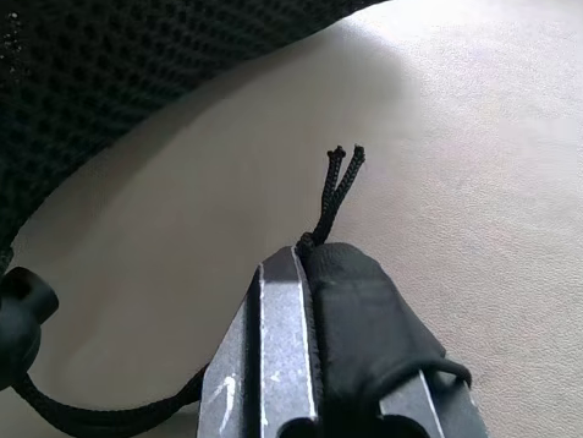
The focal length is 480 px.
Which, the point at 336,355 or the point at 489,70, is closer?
the point at 336,355

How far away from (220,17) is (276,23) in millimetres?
24

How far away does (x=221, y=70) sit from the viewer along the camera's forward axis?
0.556 feet

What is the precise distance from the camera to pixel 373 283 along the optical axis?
0.241 feet

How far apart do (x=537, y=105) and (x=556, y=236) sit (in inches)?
2.39

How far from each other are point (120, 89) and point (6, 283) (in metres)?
0.07

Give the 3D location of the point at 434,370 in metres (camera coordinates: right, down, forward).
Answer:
(0.018, 0.019, 0.062)

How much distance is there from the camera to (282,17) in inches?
6.77

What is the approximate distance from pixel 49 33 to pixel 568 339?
0.457 ft

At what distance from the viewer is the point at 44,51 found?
0.11m

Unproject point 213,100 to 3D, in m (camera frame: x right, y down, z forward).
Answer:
(-0.029, -0.043, 0.176)

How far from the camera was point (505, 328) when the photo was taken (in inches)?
4.37

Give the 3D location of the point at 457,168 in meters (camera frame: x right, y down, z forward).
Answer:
(0.050, -0.015, 0.149)

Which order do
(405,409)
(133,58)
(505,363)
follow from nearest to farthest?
1. (405,409)
2. (505,363)
3. (133,58)

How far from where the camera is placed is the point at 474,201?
0.455 ft

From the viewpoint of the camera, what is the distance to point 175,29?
144 millimetres

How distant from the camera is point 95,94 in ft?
0.43

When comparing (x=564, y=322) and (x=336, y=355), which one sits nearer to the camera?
(x=336, y=355)

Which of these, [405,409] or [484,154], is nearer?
[405,409]

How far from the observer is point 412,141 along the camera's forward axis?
15.9 centimetres

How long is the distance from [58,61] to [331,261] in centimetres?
8.9

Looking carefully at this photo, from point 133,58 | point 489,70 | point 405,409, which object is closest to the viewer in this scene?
point 405,409
